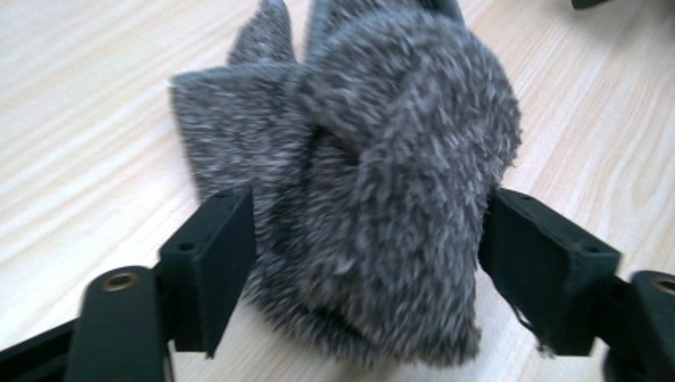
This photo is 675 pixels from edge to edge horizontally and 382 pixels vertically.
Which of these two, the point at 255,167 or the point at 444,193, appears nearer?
the point at 444,193

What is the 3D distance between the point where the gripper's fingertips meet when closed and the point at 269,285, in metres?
0.040

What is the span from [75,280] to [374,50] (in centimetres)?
13.6

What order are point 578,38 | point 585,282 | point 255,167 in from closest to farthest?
point 585,282 < point 255,167 < point 578,38

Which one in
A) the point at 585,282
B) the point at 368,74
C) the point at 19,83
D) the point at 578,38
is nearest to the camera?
the point at 585,282

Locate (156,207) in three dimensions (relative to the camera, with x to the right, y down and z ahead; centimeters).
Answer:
(-7.7, 0.7, 14.7)

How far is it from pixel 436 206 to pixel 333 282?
0.031 metres

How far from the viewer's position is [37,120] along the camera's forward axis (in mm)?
164

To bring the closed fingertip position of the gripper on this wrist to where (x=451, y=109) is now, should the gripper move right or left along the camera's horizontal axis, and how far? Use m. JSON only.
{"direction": "right", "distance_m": 0.018}

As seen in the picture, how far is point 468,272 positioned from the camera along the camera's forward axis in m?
0.080

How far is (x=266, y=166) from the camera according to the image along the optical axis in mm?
125

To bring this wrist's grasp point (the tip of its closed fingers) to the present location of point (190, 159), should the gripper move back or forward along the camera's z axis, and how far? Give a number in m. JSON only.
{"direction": "forward", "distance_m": 0.025}

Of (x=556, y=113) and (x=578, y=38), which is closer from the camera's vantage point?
(x=556, y=113)

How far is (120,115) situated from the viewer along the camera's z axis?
0.555 feet

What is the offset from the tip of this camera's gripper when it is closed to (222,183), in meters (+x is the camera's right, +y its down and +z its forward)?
(-0.050, -0.010, 0.009)

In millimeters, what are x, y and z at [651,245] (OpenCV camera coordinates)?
(142, 25, 155)

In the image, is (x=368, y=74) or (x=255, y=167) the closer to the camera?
(x=368, y=74)

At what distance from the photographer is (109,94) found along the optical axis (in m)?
0.175

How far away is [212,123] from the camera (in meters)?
0.140

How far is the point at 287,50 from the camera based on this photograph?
0.543 feet

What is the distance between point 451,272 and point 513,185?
107mm

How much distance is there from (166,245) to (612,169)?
0.205 m

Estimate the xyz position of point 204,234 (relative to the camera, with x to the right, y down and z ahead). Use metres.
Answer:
(-0.028, 0.009, 0.073)

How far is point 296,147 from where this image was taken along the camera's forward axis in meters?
0.125

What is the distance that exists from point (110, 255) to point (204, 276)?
9.3 centimetres

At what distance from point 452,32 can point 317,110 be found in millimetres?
40

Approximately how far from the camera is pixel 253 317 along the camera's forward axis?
128 mm
